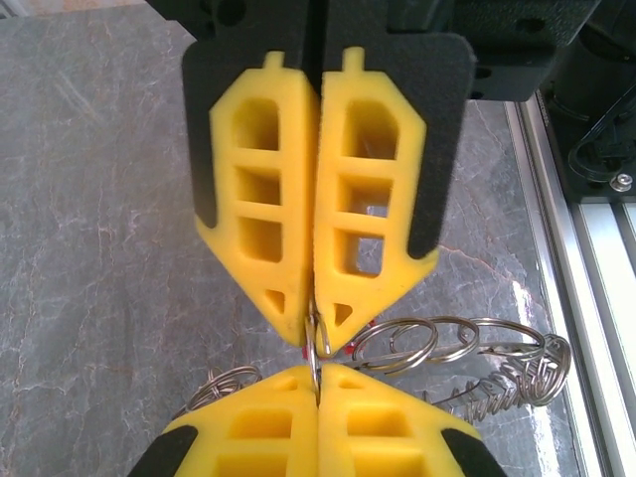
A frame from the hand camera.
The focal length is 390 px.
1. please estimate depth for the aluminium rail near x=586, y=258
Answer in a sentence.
Looking through the camera, the aluminium rail near x=586, y=258 is about 10.8 inches away.
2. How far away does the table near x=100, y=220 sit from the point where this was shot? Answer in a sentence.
The distance between the lens and the table near x=100, y=220 is 14.1 inches.
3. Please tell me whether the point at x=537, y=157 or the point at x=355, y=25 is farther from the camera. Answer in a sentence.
Looking at the point at x=537, y=157 and the point at x=355, y=25, the one further back is the point at x=537, y=157.
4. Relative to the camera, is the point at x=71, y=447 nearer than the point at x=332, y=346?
Nope
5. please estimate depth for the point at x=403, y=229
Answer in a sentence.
The point at x=403, y=229 lies at roughly 3.0 inches from the camera.
